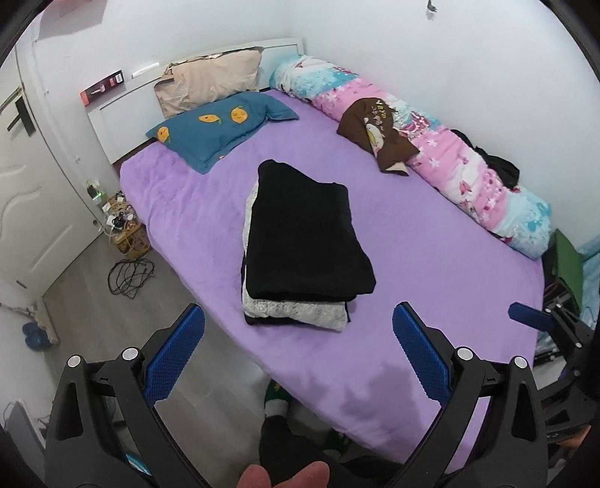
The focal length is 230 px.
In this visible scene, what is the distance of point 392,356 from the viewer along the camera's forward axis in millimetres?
563

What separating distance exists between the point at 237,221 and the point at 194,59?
931 mm

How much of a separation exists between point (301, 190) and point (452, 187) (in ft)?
2.600

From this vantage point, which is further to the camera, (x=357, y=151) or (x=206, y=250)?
(x=357, y=151)

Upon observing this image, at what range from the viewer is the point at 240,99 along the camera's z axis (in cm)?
102.2

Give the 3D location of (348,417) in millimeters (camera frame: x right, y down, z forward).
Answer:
(141, 479, 497)

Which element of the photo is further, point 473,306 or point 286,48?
point 286,48

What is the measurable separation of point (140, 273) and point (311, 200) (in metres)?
1.098

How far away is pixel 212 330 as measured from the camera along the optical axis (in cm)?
99.2

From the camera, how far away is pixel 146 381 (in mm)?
56

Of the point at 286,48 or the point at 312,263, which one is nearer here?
the point at 312,263

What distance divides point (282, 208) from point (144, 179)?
0.755m

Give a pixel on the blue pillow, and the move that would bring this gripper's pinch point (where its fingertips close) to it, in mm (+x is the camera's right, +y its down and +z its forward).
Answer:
[221,128], offset (-350, -574, 796)

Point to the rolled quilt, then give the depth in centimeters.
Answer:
(484, 180), 82.4 centimeters

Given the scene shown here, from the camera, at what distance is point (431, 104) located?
1013 mm

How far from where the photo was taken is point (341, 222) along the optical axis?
0.536 m

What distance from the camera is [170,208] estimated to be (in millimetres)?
783

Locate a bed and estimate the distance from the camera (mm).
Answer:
[431, 263], 729 mm

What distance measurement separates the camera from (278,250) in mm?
464

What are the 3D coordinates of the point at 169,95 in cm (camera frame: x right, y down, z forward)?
(-64.9, -75.8, 85.1)
